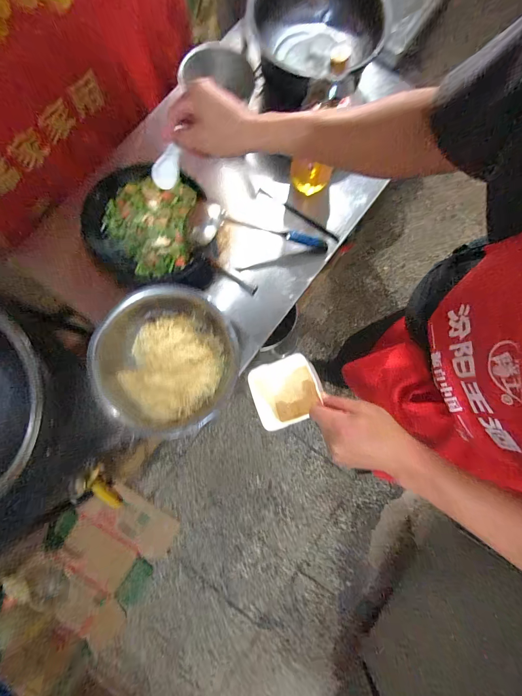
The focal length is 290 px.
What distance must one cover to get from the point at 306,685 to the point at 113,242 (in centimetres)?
189.8

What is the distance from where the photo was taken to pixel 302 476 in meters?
1.444

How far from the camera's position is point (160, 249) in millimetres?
720

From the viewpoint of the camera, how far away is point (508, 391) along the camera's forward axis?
0.313 metres

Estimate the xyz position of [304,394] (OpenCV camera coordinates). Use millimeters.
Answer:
(73, 79, 490)

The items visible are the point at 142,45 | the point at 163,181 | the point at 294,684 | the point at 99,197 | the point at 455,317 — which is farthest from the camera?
the point at 294,684

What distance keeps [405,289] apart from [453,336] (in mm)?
1364

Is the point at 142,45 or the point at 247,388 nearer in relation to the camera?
the point at 142,45

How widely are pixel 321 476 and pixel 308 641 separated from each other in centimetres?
70.3

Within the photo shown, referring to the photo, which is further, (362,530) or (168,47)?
(362,530)

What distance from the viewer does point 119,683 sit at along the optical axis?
1.254 meters

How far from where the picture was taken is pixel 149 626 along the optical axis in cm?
134.6

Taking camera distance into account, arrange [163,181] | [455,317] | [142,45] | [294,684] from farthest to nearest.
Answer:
[294,684] > [142,45] > [163,181] > [455,317]

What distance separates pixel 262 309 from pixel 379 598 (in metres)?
1.421

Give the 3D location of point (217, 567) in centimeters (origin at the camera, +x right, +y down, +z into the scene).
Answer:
(-20.6, 103.8, 138.0)

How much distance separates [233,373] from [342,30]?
106.1cm

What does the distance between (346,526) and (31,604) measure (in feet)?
4.464

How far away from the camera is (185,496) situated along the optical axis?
1.466 metres

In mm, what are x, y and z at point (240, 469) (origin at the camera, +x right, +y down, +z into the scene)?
(-100, 593, 1431)

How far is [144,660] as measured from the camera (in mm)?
1304

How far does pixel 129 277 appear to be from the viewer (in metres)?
0.762

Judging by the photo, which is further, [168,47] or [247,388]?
[247,388]

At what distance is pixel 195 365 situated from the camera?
650mm
